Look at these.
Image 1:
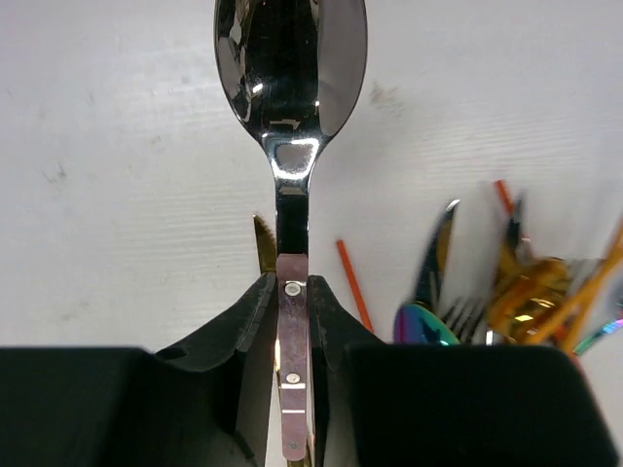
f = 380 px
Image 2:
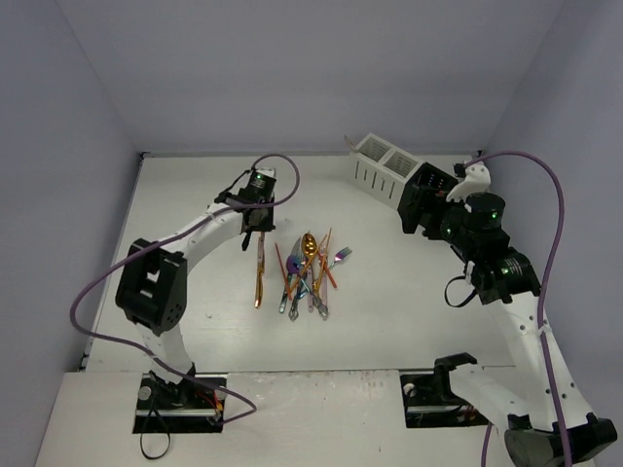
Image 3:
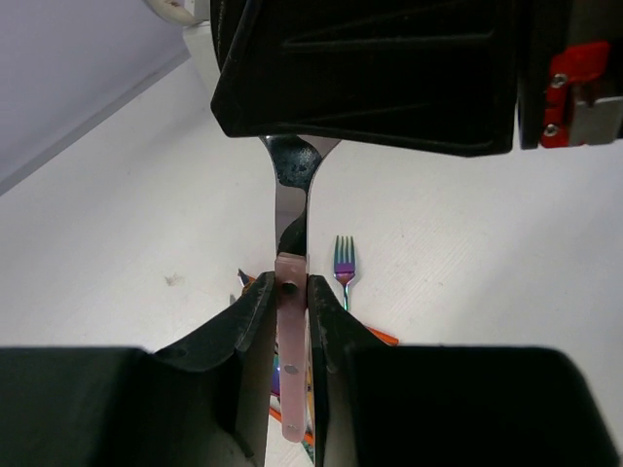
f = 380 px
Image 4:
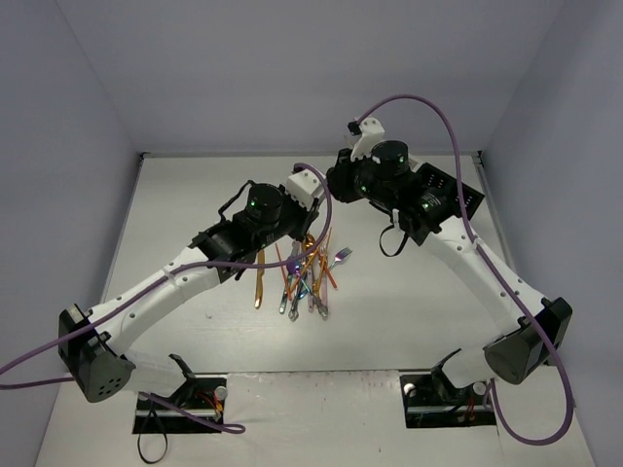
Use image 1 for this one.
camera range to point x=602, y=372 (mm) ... 248
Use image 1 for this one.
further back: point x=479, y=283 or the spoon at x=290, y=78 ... point x=479, y=283
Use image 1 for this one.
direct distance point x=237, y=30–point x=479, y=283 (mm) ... 197
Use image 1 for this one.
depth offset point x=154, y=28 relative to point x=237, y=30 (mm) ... 96
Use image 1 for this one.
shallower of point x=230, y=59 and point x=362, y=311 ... point x=230, y=59
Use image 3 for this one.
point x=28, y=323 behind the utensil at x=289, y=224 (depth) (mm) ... 315
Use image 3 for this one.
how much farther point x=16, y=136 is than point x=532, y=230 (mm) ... 66
